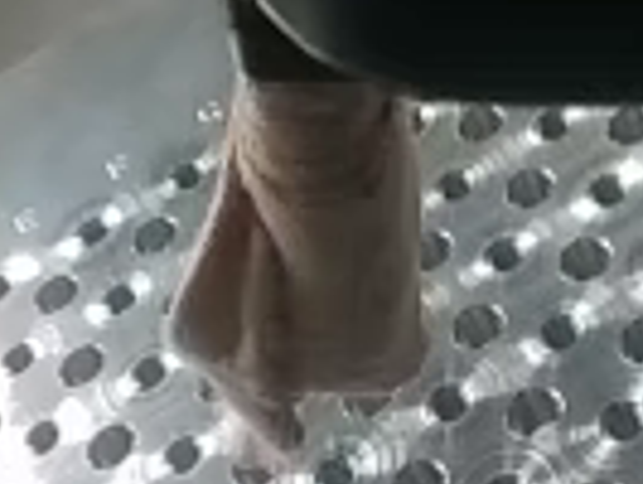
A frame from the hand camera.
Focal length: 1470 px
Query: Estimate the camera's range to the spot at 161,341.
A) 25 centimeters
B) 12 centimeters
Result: A) 25 centimeters
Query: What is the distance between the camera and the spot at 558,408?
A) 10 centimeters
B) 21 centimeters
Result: B) 21 centimeters
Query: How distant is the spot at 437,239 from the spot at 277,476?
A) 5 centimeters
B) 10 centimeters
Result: A) 5 centimeters
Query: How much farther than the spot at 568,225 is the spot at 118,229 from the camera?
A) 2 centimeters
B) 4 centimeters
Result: B) 4 centimeters
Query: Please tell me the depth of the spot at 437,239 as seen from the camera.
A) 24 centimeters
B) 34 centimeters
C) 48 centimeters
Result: A) 24 centimeters
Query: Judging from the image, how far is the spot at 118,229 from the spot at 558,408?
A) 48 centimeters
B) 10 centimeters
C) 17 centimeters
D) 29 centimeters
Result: B) 10 centimeters
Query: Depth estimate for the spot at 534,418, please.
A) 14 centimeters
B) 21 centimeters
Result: B) 21 centimeters
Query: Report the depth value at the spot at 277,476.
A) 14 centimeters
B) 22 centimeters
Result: B) 22 centimeters
